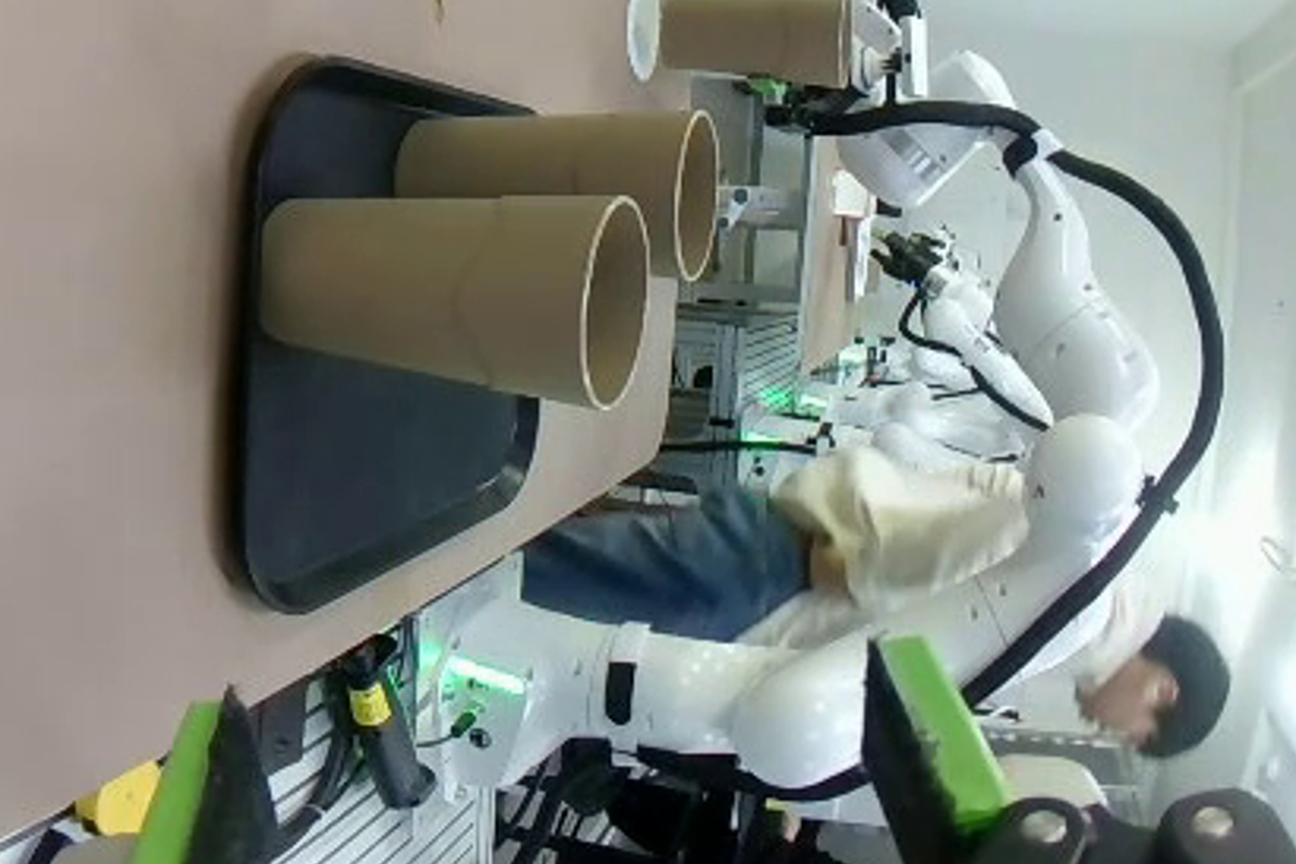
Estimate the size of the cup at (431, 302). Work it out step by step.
Real size ≈ 16.7 cm
Endpoints: (260, 302), (644, 302)
Apparent size = 644 − 260 = 384 px
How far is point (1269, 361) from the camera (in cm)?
380.3
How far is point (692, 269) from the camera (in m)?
0.59
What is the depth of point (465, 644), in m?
1.02
